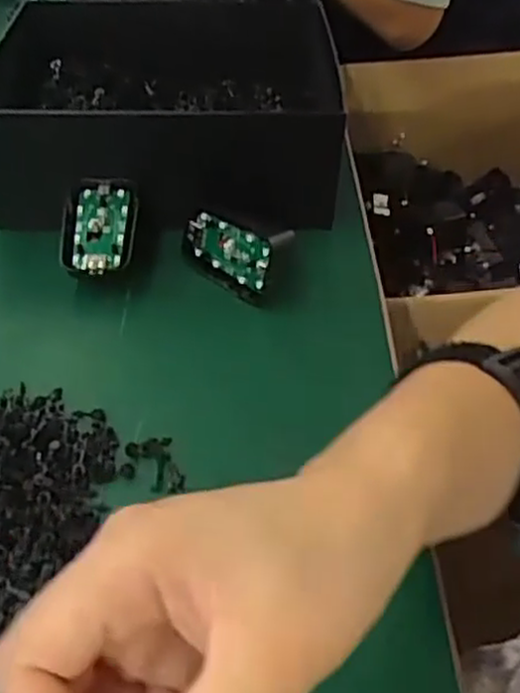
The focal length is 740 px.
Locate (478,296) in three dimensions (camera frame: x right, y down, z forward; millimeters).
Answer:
(169, -39, 579)

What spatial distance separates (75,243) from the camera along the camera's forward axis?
0.443 metres

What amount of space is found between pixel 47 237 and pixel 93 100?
13.3cm

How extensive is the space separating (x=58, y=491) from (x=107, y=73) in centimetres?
35.5

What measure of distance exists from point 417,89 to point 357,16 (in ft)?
0.359

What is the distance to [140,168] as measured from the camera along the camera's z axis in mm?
456

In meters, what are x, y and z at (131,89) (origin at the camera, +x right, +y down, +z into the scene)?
(-0.100, -0.199, 0.566)

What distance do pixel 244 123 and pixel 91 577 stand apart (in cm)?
31.9

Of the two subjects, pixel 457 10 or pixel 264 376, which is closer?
pixel 264 376

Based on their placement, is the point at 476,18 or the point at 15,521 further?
the point at 476,18

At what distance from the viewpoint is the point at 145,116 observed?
0.430 metres

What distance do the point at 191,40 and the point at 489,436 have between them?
0.414 meters

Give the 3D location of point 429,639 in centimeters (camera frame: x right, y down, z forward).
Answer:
(6.8, 11.8, 30.7)

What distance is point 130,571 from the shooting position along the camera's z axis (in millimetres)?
179

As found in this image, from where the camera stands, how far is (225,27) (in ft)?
1.806

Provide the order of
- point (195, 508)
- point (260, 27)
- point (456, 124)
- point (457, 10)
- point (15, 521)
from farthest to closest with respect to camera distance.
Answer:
1. point (456, 124)
2. point (457, 10)
3. point (260, 27)
4. point (15, 521)
5. point (195, 508)

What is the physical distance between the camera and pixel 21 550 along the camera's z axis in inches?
12.33

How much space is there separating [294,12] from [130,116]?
0.653ft

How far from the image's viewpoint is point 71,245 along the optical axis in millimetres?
443

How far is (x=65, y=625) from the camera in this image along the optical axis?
0.571 feet

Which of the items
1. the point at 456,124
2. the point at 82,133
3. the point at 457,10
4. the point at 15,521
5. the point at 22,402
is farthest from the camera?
the point at 456,124

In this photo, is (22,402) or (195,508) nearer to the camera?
(195,508)

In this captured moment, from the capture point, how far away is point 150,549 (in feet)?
0.593
